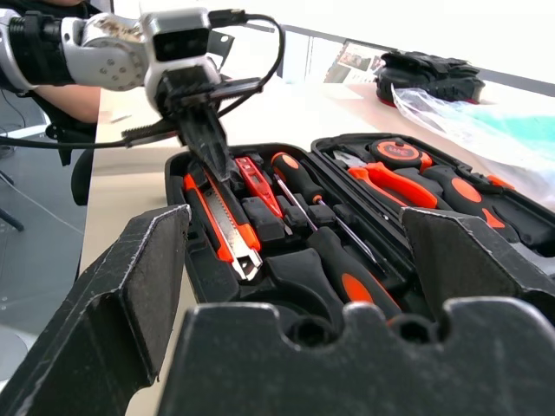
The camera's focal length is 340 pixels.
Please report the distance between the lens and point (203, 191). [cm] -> 27.5
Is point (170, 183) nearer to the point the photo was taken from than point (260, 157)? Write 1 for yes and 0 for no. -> 1
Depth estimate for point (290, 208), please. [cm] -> 26.2
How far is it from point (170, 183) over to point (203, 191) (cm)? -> 2.6
